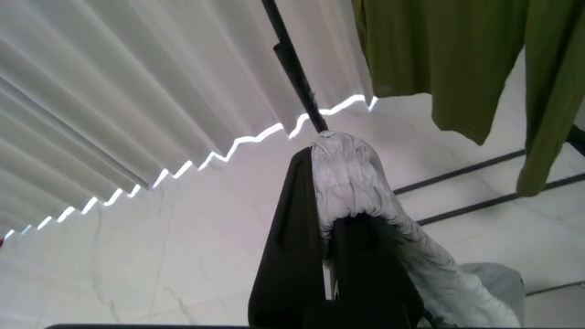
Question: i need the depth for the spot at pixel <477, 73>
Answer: 581 mm

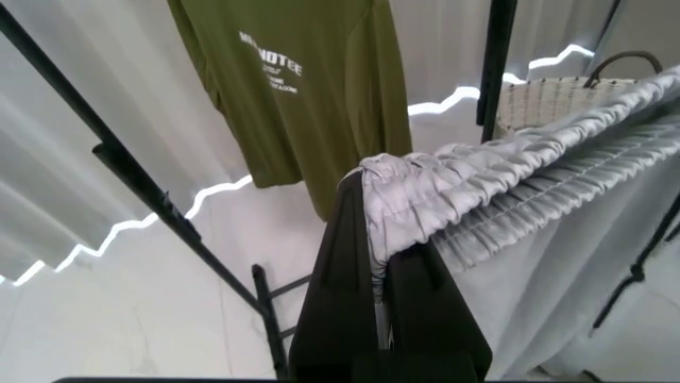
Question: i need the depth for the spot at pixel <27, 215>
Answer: 1247 mm

